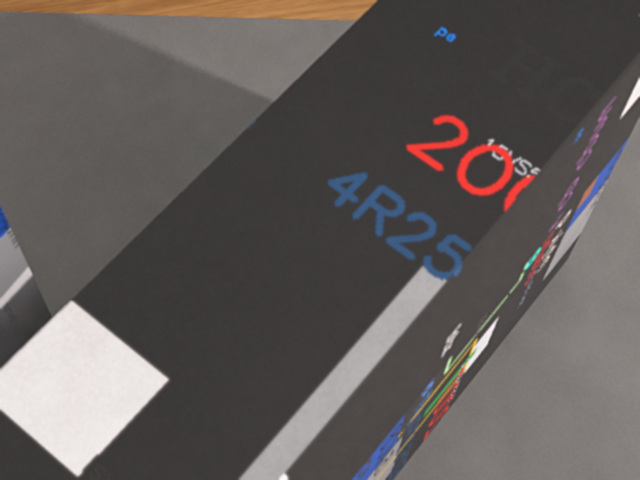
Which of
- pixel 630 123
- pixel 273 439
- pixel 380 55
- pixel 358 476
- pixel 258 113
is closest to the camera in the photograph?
pixel 273 439

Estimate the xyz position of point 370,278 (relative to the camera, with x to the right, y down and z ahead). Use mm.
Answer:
(11, 8, 236)

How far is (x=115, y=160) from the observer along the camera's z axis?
442 millimetres

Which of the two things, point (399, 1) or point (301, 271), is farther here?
point (399, 1)

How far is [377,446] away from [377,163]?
0.289ft

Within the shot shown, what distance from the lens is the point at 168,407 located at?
221mm

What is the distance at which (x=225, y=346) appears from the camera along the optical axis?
0.745 ft

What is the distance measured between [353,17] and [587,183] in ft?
3.201

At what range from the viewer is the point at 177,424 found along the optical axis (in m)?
0.219

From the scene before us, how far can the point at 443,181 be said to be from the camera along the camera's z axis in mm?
248

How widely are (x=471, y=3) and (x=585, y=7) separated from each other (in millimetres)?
29

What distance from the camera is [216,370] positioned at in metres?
0.225

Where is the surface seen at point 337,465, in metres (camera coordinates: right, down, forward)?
(0.004, 0.054, 0.259)

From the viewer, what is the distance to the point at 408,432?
0.336 metres

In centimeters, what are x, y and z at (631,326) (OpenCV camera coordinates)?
(11.8, 3.3, 41.4)

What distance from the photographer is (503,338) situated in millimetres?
405

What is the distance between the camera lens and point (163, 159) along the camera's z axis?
0.443 m

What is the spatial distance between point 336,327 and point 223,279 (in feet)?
0.087

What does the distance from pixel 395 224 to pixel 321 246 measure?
0.057ft

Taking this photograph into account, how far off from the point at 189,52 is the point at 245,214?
0.794ft

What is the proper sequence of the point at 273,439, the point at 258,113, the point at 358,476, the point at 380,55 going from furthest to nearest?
the point at 258,113 > the point at 358,476 > the point at 380,55 > the point at 273,439

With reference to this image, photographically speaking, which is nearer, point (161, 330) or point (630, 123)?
point (161, 330)

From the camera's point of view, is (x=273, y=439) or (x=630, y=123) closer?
(x=273, y=439)
